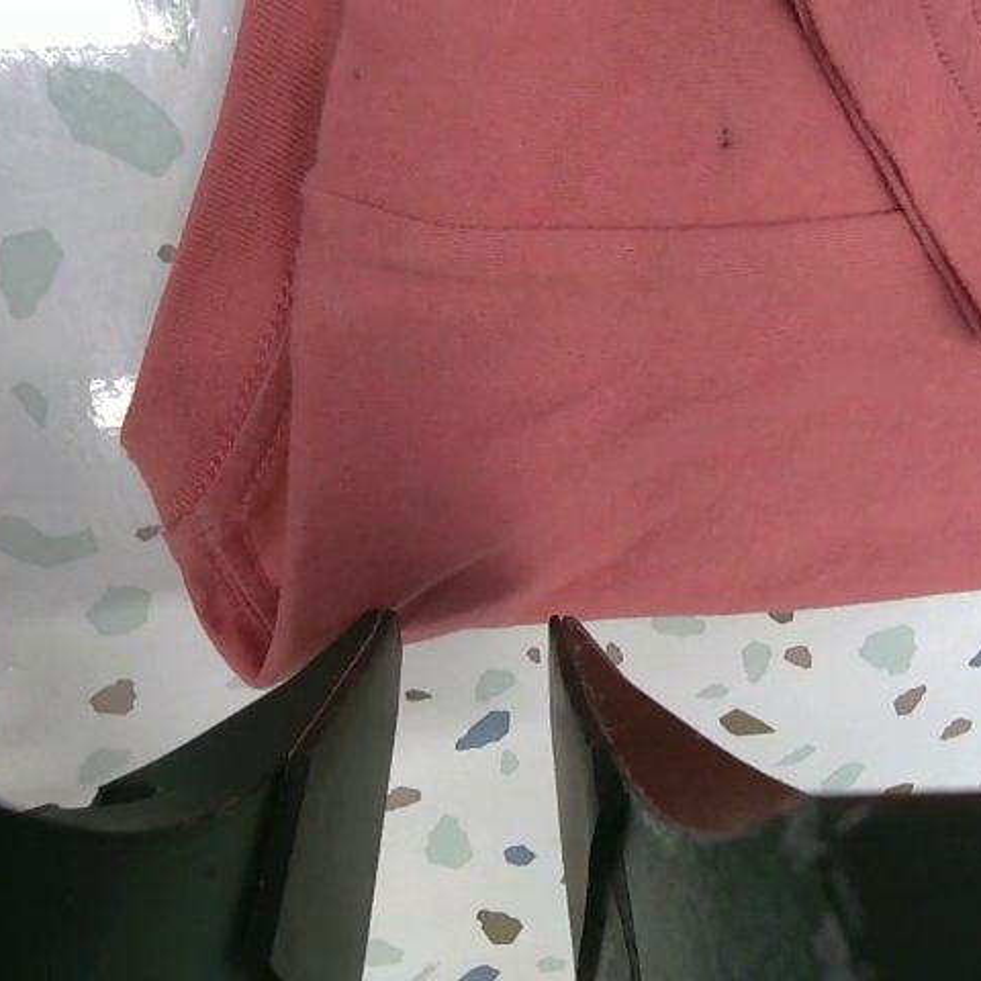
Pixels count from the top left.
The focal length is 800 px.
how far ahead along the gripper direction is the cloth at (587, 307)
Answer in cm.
4.4

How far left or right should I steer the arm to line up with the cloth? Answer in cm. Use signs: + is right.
2.2

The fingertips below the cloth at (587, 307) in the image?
yes

